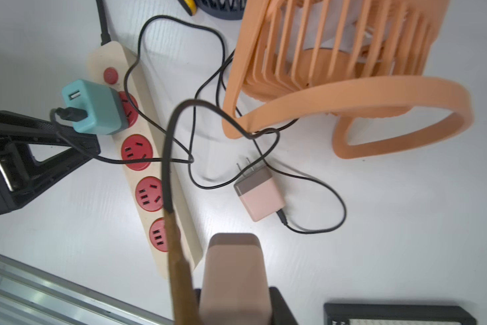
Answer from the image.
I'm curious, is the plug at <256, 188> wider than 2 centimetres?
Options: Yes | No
Yes

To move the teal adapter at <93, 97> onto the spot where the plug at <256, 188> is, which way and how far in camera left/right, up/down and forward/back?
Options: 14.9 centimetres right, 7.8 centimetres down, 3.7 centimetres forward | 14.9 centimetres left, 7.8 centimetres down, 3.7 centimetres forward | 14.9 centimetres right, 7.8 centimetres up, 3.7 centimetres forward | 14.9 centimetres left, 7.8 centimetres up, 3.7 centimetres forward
14.9 centimetres right, 7.8 centimetres down, 3.7 centimetres forward

